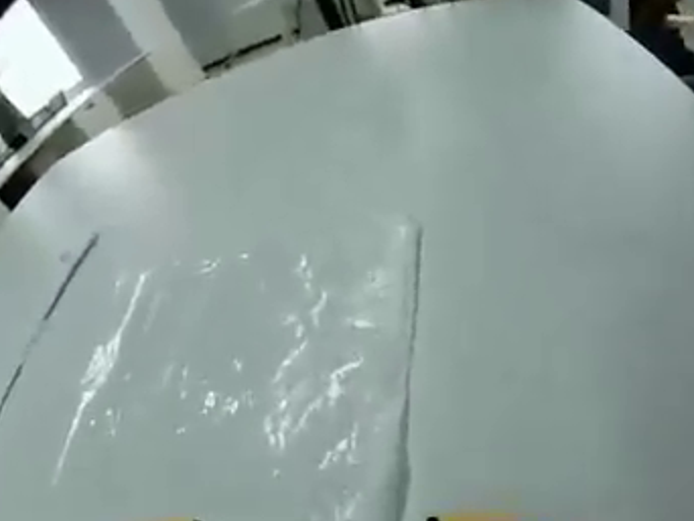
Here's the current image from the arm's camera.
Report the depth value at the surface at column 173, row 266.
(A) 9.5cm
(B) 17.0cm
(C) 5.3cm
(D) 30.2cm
(D) 30.2cm
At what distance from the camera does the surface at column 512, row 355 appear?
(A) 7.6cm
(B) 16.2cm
(B) 16.2cm
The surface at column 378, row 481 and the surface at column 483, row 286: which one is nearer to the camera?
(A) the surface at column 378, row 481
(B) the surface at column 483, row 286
(A) the surface at column 378, row 481
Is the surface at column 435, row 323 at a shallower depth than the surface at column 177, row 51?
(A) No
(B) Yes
(B) Yes
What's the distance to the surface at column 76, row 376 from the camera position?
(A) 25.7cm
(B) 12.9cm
(A) 25.7cm
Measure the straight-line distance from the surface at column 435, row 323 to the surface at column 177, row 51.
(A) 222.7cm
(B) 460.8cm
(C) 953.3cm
(B) 460.8cm
